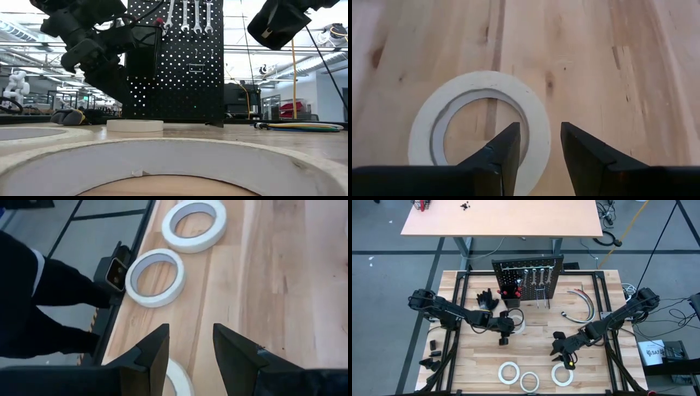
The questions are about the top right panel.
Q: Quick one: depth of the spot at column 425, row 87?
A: 17.6 centimeters.
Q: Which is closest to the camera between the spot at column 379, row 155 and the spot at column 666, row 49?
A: The spot at column 379, row 155.
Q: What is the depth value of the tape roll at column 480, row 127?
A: 16.1 centimeters.
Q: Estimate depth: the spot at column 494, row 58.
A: 18.4 centimeters.
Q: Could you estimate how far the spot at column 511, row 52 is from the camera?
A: 18.6 centimeters.
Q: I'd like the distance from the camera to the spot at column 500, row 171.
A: 5.6 centimeters.
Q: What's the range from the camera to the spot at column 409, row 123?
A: 16.5 centimeters.
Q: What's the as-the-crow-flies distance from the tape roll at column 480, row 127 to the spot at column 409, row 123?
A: 6.9 centimeters.
